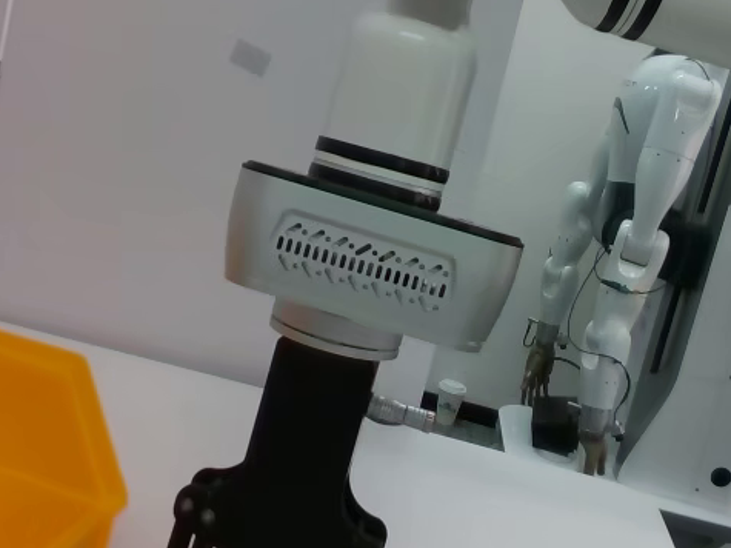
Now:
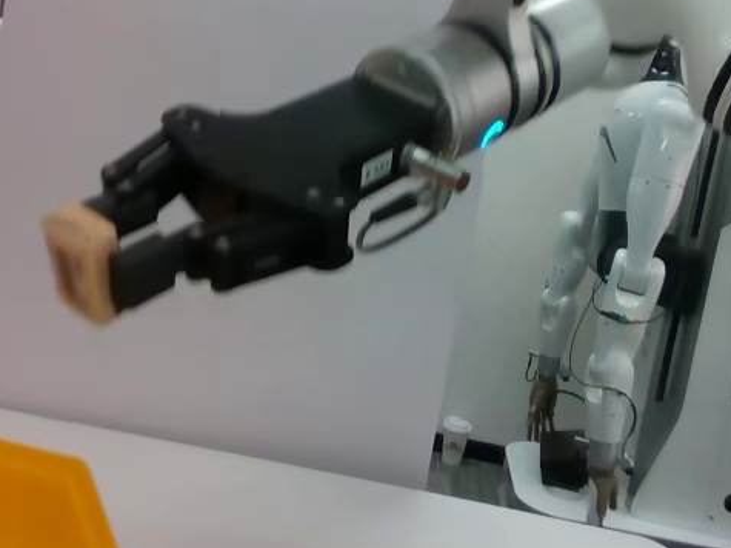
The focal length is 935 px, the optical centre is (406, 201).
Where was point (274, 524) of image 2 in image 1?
hidden
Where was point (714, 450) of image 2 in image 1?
[705, 424]
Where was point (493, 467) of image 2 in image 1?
[485, 429]
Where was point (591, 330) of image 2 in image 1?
[591, 298]
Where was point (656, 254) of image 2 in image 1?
[661, 227]
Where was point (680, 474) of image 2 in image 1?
[670, 445]
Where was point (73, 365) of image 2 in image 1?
[77, 285]
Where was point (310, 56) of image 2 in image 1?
out of view
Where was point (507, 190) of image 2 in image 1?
[517, 156]
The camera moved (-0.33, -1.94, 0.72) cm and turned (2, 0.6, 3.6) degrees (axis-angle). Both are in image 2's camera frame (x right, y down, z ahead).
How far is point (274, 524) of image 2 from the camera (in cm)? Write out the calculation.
In image 1: hidden, so can't triangulate
Estimated depth: about 65.1 cm
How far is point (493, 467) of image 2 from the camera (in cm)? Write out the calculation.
In image 1: (485, 429)
Lens distortion: small
With the camera's turn undone = (485, 429) rotated by (-2, -0.6, -3.6) degrees = (491, 458)
Parallax in y = 458 - 467 = -9 px, too small to triangulate
Estimated depth: about 290.9 cm
